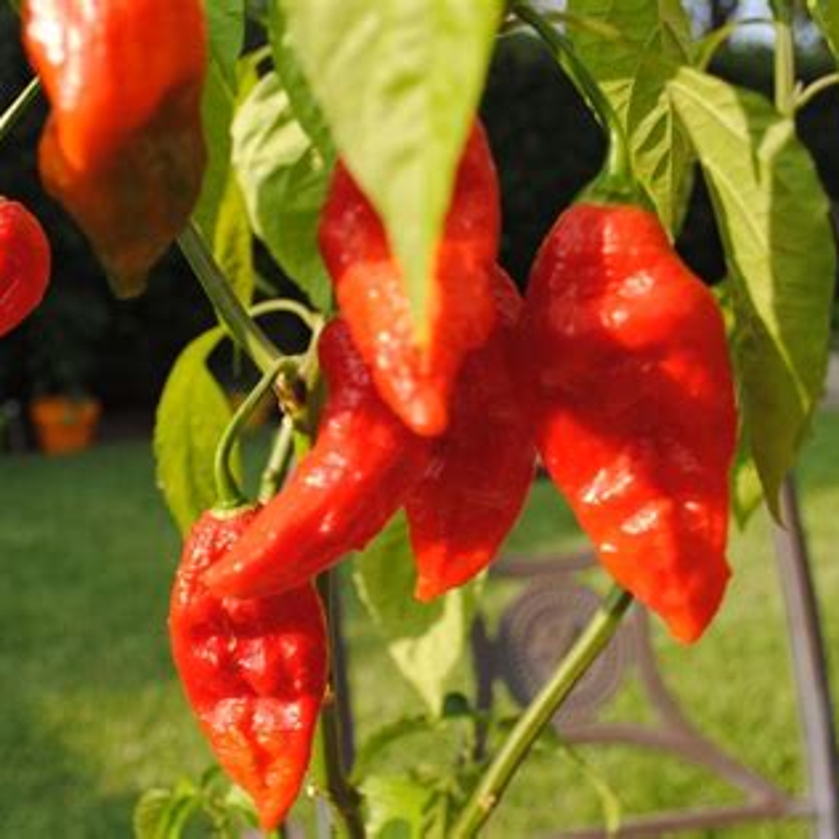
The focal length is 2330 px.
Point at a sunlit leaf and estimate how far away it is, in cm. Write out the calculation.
Position in the image: (765, 261)
Opposite edges: (739, 91), (776, 511)
Size in pixels = sqrt((776 - 739)^2 + (511 - 91)^2) = 422 px
Real size: about 6.9 cm
Distance = focal length * real size / size in pixels = 2330 * 6.9 / 422 = 38.1 cm
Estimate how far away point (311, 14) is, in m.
0.292
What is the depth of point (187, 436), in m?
0.498
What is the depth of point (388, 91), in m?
0.286
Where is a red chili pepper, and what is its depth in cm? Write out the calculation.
Position in the image: (635, 407)
Opposite edges: (588, 205), (688, 641)
Size in pixels = sqrt((688 - 588)^2 + (641 - 205)^2) = 447 px
Real size: about 6.8 cm
Distance = focal length * real size / size in pixels = 2330 * 6.8 / 447 = 35.4 cm
